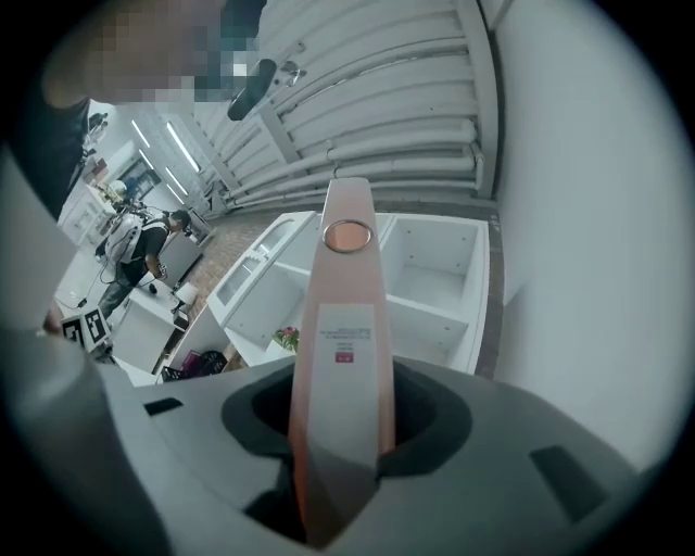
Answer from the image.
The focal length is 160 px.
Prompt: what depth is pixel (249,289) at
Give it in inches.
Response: Its depth is about 22.6 in.

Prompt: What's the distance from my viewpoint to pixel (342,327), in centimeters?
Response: Estimated at 8.4 cm.

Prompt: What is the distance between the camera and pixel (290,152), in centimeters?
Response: Depth: 148.5 cm.

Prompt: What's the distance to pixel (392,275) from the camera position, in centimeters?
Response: 58.8 cm.

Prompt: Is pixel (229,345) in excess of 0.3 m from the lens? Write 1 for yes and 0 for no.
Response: 1

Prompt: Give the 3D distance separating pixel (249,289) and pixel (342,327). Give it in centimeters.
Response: About 61.6 cm, straight-line.

